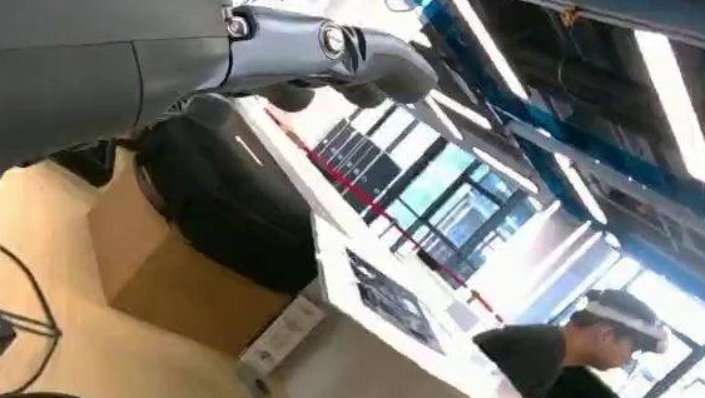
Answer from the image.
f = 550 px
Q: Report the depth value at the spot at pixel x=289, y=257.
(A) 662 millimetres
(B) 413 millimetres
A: (A)
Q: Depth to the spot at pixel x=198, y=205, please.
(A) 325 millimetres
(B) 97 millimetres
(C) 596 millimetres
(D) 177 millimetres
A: (C)
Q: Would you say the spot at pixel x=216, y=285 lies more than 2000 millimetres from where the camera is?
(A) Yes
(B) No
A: (B)
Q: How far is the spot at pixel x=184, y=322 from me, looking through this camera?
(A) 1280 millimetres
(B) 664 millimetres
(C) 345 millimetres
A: (B)
